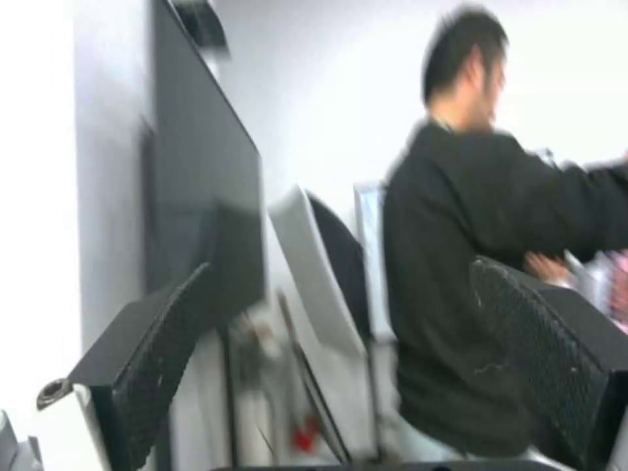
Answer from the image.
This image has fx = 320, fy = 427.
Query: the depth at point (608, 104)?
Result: 8 feet
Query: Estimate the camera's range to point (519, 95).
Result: 8 feet
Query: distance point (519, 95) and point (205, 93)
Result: 9 feet
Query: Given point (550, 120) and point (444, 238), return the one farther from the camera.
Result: point (550, 120)
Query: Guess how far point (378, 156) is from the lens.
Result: 9 feet
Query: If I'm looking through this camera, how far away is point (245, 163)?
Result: 4 feet
